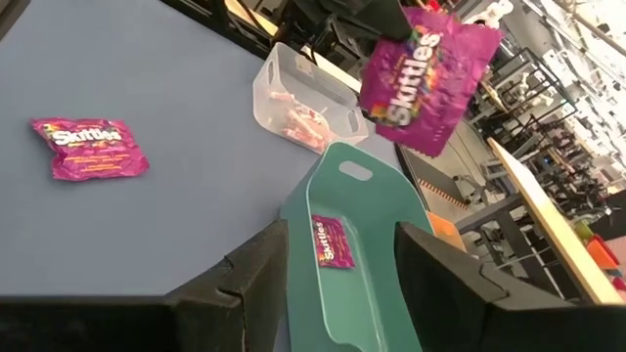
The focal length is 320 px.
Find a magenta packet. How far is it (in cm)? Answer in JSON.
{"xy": [423, 72], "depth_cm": 18.8}
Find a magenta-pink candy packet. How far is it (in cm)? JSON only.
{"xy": [94, 146], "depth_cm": 29.6}
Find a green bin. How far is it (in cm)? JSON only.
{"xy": [346, 307], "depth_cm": 40.6}
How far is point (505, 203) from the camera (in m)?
2.385
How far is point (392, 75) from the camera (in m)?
0.196
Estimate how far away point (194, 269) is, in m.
0.305
